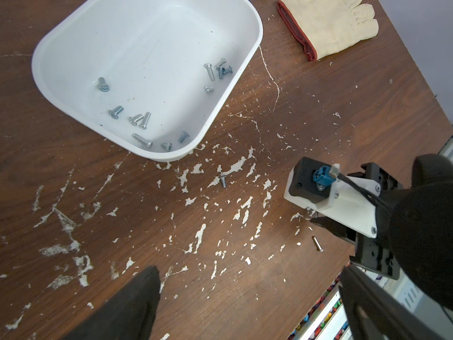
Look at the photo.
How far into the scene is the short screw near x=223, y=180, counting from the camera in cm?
Roughly 26.2 centimeters

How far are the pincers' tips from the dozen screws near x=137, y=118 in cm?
Roughly 23.0 centimeters

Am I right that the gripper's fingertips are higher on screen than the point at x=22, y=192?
No

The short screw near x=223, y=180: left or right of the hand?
Left

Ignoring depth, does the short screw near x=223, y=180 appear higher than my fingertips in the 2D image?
Yes

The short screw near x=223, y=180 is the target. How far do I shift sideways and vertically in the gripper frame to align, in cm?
3.3 centimeters left and 4.5 centimeters down

